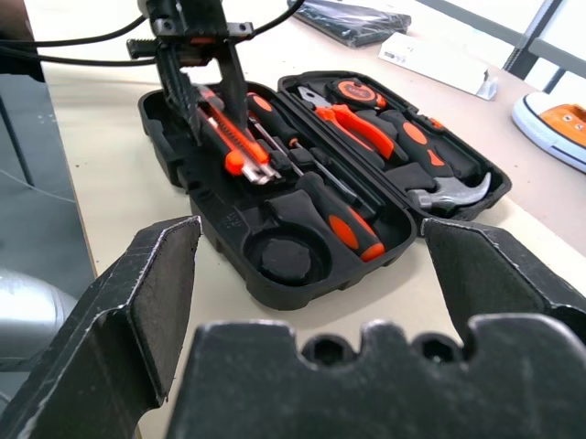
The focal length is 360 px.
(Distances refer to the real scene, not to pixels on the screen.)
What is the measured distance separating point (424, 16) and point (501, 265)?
97.1cm

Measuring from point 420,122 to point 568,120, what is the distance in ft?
0.737

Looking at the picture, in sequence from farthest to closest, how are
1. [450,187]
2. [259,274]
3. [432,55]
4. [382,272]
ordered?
1. [432,55]
2. [450,187]
3. [382,272]
4. [259,274]

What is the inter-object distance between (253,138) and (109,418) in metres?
0.267

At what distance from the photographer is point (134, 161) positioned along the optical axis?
292 mm

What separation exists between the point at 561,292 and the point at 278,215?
203 millimetres

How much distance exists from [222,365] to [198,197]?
0.689 ft

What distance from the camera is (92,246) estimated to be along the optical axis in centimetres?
23.1

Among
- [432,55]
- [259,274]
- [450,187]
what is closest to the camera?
[259,274]

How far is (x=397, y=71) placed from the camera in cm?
57.0

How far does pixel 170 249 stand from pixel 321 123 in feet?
0.939

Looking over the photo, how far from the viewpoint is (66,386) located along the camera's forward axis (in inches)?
2.05

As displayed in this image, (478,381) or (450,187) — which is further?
(450,187)

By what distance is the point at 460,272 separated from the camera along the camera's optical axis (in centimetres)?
8.3

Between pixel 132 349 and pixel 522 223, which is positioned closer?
pixel 132 349

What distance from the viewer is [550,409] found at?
4.0 cm

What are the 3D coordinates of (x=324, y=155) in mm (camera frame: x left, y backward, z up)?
(-31, -320, 56)

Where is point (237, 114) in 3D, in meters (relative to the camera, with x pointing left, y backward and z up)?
(0.044, -0.304, 0.088)

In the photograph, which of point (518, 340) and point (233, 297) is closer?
point (518, 340)

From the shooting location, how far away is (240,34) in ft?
0.915

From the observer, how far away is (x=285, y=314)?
22.1 cm

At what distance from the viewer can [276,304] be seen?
8.53 inches

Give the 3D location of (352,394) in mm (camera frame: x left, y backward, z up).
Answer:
(-7, -43, -21)
